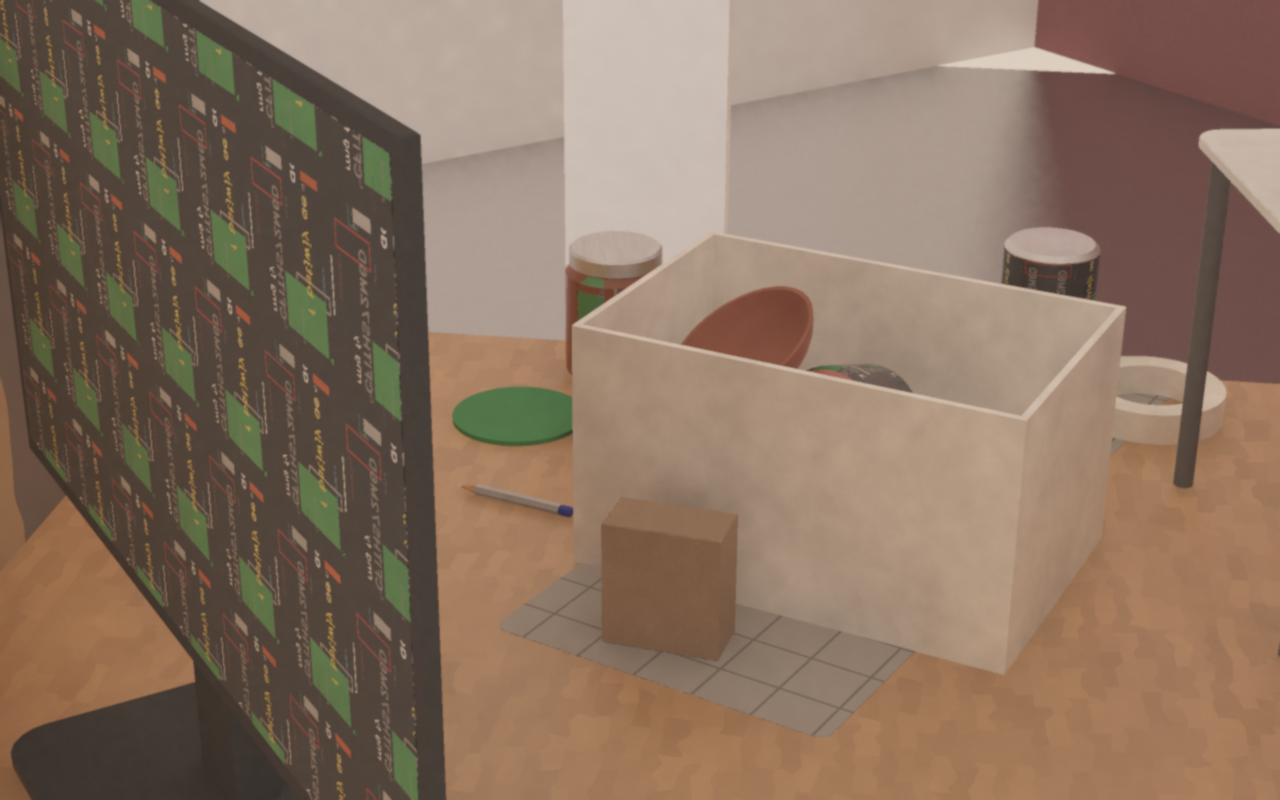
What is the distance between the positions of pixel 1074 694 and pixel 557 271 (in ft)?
10.771

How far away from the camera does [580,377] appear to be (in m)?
1.369

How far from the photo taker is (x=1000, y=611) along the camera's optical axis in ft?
4.214

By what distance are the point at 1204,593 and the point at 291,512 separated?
69.5cm

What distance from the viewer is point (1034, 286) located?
5.430ft

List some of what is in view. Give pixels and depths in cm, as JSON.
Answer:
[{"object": "pencil", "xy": [519, 499], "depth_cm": 149.7}, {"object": "coaster", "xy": [515, 416], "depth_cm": 162.7}]

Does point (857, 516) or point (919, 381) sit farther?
point (919, 381)

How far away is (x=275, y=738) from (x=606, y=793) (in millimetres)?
227

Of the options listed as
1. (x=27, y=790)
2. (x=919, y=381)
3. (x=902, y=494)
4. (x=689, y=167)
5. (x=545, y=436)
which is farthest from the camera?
(x=689, y=167)

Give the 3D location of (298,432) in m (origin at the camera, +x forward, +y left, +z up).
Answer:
(0.907, 0.145, -0.014)

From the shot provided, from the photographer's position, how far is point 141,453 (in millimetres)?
1133

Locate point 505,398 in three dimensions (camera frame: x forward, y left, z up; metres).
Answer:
(1.657, 0.104, 0.001)

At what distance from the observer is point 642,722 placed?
125.0cm

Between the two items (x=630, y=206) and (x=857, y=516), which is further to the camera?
(x=630, y=206)

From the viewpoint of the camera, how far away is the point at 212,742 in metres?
1.168

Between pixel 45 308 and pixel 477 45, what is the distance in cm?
396.1

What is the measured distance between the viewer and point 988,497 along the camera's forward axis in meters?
1.260

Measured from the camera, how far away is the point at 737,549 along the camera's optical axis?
1360mm
